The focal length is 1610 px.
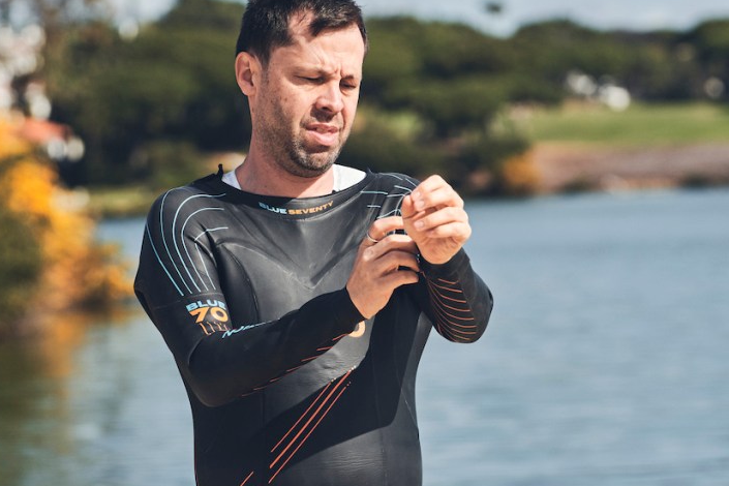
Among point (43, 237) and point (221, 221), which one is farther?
point (43, 237)

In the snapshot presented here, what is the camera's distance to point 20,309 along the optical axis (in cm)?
3156

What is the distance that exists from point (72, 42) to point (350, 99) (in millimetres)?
46593

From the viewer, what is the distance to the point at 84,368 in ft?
88.1

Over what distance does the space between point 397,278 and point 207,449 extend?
76cm

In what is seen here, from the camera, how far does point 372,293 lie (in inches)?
134

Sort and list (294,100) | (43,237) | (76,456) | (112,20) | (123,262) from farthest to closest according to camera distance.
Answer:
(112,20) > (123,262) > (43,237) > (76,456) > (294,100)

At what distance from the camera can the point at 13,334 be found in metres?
32.6

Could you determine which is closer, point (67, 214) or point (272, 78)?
point (272, 78)

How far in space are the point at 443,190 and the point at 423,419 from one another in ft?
57.8

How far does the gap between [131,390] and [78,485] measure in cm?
789

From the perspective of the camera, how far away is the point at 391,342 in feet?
12.7

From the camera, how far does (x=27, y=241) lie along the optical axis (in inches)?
1206

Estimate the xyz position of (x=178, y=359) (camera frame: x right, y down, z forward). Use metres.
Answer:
(-0.43, 0.27, 3.71)

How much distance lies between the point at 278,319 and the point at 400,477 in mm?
506

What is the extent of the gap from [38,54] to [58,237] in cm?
1486

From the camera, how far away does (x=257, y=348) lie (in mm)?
3500

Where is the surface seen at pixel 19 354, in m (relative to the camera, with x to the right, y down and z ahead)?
(-6.35, 2.04, 29.78)

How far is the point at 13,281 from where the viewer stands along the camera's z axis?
101ft

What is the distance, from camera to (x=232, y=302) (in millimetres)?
3851

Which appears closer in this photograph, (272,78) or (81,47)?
(272,78)

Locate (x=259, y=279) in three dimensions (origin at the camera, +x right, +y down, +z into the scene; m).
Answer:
(-0.25, 0.09, 3.84)

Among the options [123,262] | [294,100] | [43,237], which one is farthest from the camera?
[123,262]
